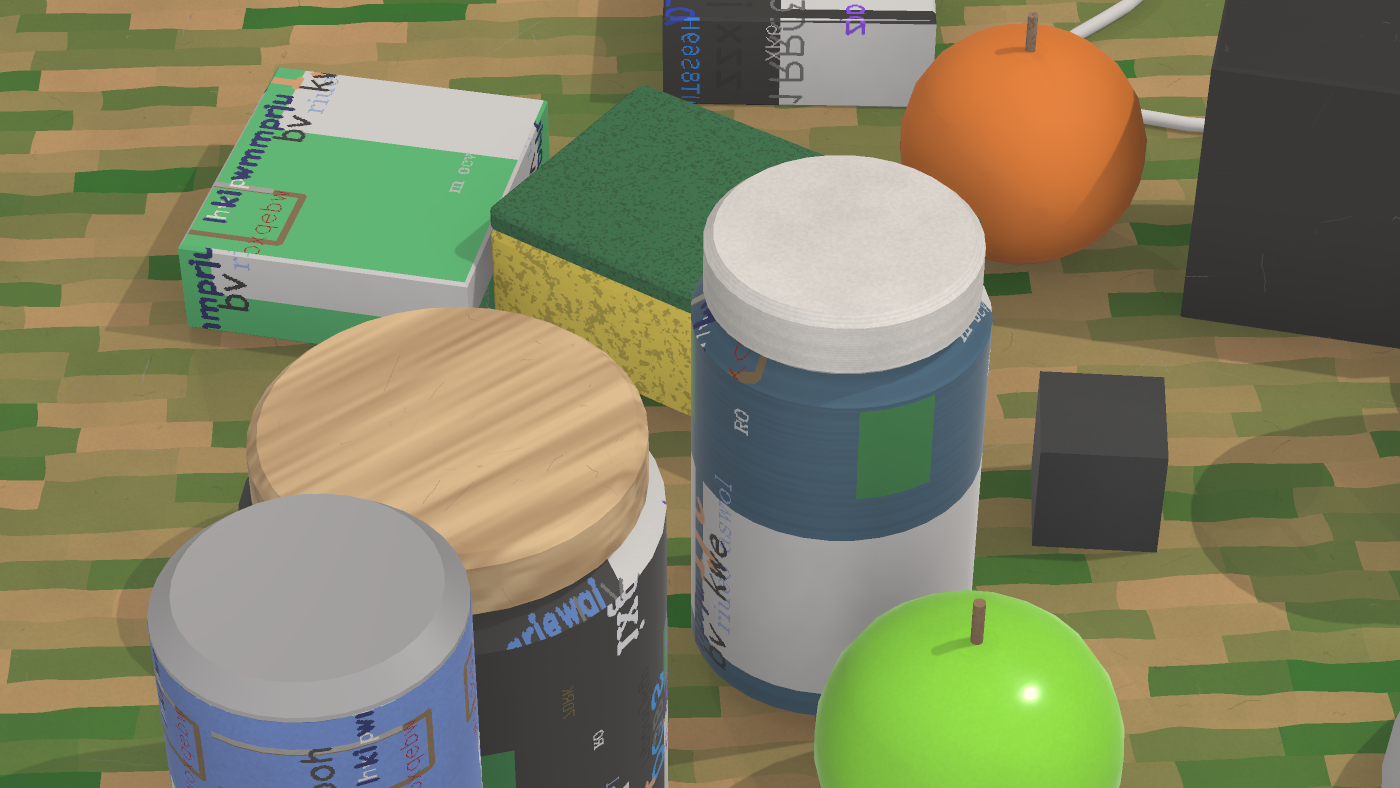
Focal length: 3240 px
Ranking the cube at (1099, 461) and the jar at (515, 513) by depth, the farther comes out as the cube.
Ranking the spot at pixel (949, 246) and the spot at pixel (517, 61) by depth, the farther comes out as the spot at pixel (517, 61).
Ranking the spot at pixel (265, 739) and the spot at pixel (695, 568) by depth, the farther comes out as the spot at pixel (695, 568).
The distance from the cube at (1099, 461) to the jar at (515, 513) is 18.7 cm.
